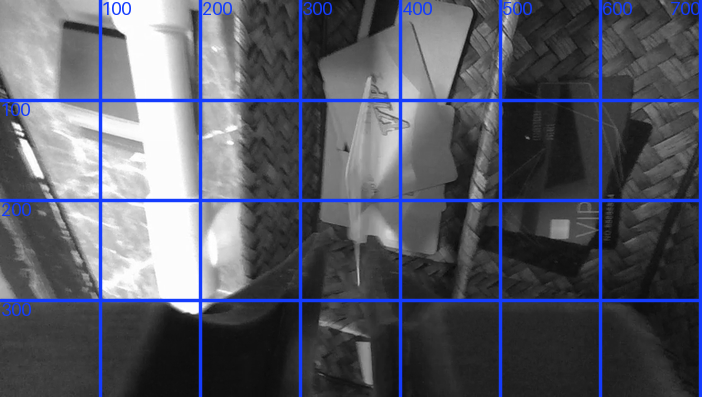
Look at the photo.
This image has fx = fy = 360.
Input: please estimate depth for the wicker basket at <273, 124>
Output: 16.3 cm
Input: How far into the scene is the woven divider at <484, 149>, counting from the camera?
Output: 11.7 cm
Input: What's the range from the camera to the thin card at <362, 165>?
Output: 20.9 cm
